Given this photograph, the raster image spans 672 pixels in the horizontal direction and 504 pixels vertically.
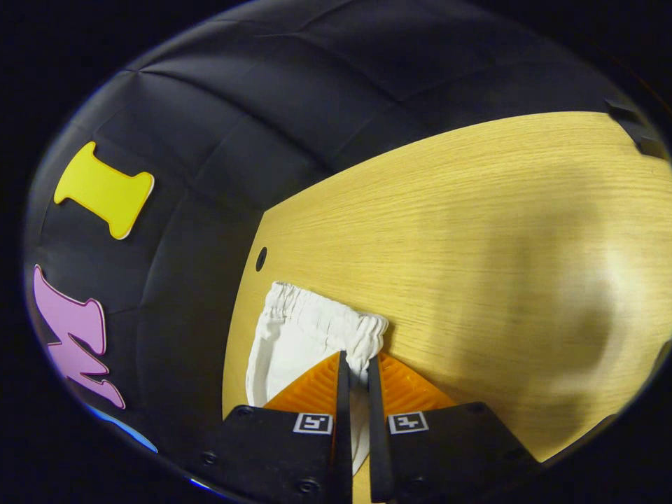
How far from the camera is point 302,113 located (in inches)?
21.00

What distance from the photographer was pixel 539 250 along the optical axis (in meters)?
0.082

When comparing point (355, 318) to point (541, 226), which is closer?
point (541, 226)

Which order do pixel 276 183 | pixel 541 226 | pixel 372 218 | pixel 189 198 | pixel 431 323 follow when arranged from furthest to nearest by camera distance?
pixel 276 183 → pixel 189 198 → pixel 372 218 → pixel 431 323 → pixel 541 226

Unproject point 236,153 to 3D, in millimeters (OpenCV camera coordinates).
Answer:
(-267, -295, 503)

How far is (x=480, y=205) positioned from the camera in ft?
0.398

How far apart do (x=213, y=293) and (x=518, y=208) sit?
57.5 centimetres

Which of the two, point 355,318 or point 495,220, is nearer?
point 495,220

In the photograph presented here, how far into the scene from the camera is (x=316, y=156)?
64.9 centimetres

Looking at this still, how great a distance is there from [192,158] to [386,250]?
0.527 metres

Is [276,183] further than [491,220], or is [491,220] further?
[276,183]

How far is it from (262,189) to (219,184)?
5.12 inches

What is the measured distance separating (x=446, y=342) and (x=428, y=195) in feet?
0.404

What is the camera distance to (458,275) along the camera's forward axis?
0.119m

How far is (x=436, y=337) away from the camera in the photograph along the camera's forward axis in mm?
114

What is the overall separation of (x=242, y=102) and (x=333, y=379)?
72.6cm

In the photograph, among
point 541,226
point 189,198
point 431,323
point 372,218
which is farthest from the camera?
point 189,198

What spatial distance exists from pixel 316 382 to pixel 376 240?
5.33 inches

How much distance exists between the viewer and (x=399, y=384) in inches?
3.83

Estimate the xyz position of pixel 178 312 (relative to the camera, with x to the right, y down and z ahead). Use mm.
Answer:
(-371, 155, 411)

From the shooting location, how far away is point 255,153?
54.3 centimetres

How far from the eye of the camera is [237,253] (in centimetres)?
53.1

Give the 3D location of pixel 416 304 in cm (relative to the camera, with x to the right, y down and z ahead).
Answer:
(5.1, 3.8, 13.4)
